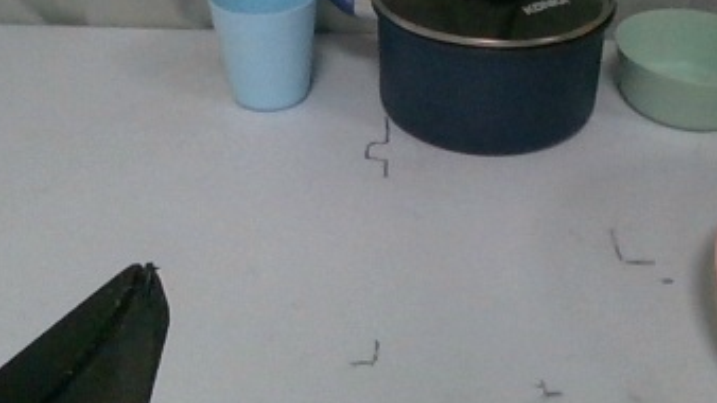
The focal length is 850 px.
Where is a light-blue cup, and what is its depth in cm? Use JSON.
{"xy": [261, 9], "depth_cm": 63.0}
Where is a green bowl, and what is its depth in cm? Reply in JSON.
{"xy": [686, 83], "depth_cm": 58.4}
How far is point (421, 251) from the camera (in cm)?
49.5
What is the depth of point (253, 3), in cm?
62.8
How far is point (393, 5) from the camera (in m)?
0.567
